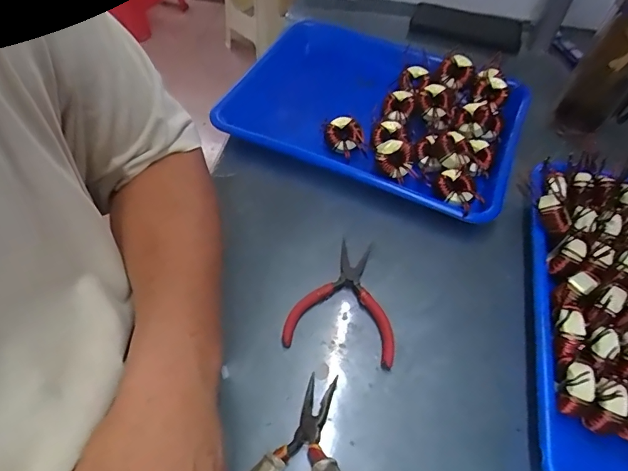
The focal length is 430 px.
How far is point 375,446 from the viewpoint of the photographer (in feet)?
1.048

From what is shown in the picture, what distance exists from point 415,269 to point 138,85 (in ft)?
0.948

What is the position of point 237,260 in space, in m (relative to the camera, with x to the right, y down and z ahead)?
(-0.075, 0.024, 0.416)

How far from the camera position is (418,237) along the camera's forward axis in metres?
0.422

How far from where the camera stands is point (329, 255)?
16.10 inches

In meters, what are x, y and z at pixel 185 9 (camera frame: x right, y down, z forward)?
(-0.724, -1.274, 2.401)

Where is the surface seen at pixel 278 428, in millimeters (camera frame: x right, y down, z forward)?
(-27, 146, 323)

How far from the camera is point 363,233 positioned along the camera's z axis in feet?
1.378

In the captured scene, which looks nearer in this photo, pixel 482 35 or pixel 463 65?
pixel 463 65

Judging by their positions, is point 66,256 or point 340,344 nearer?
point 66,256

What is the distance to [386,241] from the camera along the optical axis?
41.5 centimetres

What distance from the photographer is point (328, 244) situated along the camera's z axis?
1.371ft

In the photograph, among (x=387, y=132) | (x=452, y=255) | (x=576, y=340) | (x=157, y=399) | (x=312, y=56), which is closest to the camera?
(x=157, y=399)

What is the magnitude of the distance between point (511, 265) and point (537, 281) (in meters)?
0.029

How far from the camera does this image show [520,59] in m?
0.634

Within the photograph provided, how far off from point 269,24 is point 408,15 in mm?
1352

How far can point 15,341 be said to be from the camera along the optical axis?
0.267 meters

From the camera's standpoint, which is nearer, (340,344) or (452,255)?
(340,344)

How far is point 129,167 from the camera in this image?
355 millimetres

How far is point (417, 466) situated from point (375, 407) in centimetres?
5.0

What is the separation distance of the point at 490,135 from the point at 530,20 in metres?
0.298

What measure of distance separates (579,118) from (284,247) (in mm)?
395

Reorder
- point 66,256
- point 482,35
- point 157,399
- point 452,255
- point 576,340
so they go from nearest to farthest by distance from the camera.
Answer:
1. point 157,399
2. point 66,256
3. point 576,340
4. point 452,255
5. point 482,35
